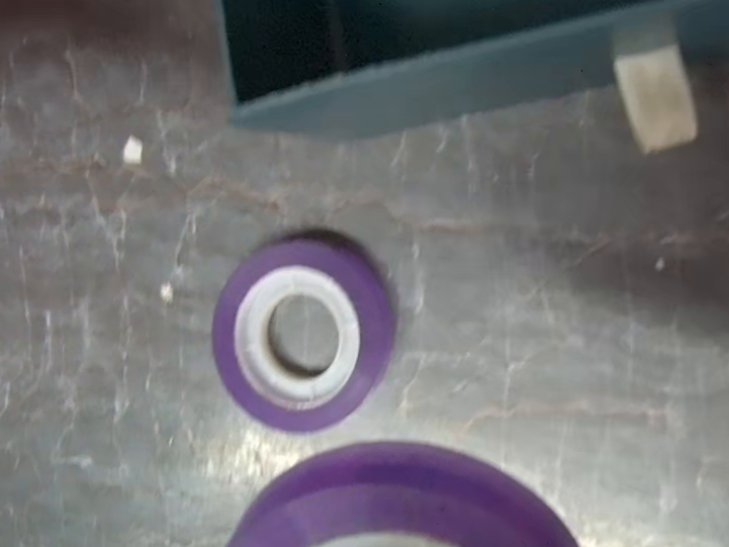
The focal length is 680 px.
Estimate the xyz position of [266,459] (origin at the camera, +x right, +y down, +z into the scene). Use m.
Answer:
(-0.027, 0.054, 0.234)

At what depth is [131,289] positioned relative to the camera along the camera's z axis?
24.7 cm

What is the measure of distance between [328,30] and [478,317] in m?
0.093

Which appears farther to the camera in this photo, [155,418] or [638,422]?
[155,418]

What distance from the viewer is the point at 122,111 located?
244 millimetres

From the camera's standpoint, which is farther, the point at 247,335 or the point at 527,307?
the point at 247,335

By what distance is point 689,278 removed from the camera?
183mm

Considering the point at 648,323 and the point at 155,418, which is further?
the point at 155,418

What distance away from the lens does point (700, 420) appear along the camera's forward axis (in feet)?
0.605

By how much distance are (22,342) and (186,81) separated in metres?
0.098

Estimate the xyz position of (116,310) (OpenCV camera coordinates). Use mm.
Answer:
(-75, 10, 249)

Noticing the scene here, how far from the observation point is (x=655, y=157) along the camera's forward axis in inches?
7.23

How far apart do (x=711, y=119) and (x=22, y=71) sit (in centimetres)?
22.1

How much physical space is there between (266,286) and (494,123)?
8.4 cm

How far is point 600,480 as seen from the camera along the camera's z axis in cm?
19.6

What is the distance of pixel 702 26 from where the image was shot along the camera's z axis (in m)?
0.134

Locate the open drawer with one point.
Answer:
(471,79)

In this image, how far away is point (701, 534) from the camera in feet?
0.612
